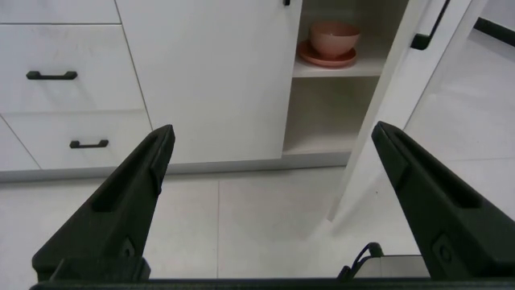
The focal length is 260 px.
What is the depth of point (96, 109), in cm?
70.0
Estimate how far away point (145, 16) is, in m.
0.565
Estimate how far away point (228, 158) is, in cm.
83.7
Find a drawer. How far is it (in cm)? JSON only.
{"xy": [51, 49], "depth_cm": 59.5}
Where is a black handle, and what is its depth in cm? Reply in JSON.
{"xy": [35, 76], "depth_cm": 61.5}
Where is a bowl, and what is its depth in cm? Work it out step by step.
Position in the image: (331, 36)
Endpoints: (310, 39), (357, 39)
Size in pixels = 357 − 310 = 47 px
Real size ≈ 12.8 cm
Depth = focal length × real size ÷ size in pixels = 260 × 12.8 ÷ 47 = 70.8 cm
